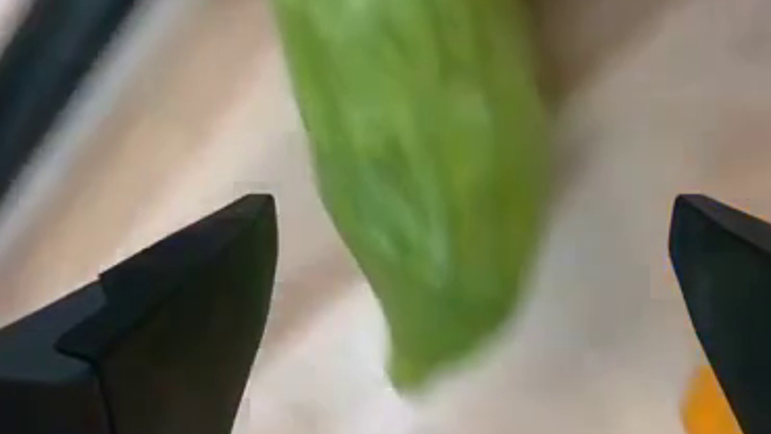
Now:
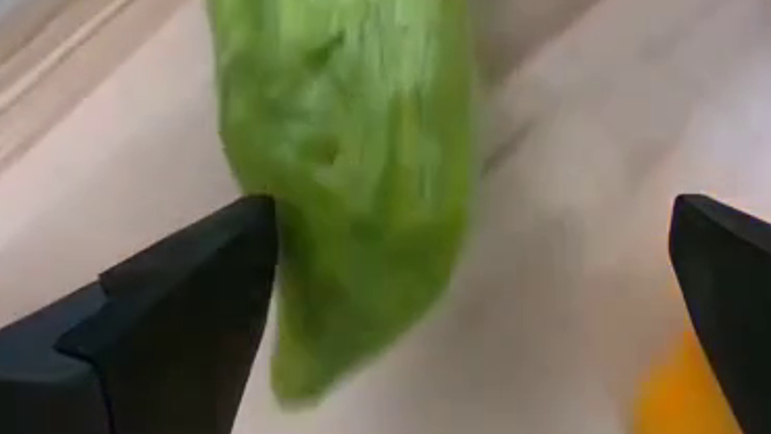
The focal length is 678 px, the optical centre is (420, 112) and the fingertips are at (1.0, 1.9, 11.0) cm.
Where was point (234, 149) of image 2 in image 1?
[333, 215]
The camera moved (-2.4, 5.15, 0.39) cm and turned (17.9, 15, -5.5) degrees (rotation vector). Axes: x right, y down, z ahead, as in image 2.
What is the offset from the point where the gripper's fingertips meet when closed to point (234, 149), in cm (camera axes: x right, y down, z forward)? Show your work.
Same point in image 1: (333, 215)
Lens distortion: small
Without the rotation = (333, 215) rotated by (-17.9, -15, 5.5) degrees = (97, 449)
Shift in y = 449 - 149 = 300 px
Pixels from centre = 449 - 112 = 337 px
Depth = (focal length × move down - pixels from centre × move ahead) / shift = (678 × 5.15 - 337 × 0.39) / 300 = (3491.7 - 131.43) / 300 = 3360.27 / 300 = 11.2 cm
Right of the camera = (x - centre x) × depth / focal length = (234 - 420) × 11.2 / 678 = -3.1 cm
Down from the camera = (y - centre y) × depth / focal length = (149 - 112) × 11.2 / 678 = 0.6 cm
Offset = (right, down, depth) - fingertips = (-3.1, 0.6, 11.2) - (1.0, 1.9, 11.0) = (-4.1, -1.3, 0.2) cm
If I closed now, would that point be between the fingertips? maybe
